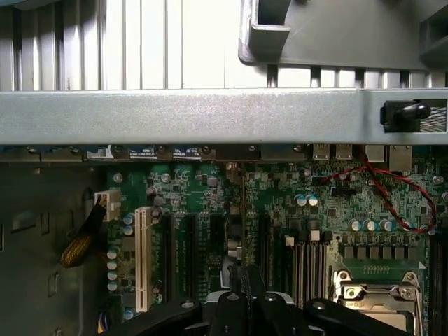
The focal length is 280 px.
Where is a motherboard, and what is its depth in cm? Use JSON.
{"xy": [197, 217], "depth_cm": 23.3}
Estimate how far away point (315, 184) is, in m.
0.232
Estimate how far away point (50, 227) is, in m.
0.178
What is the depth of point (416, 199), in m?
0.229
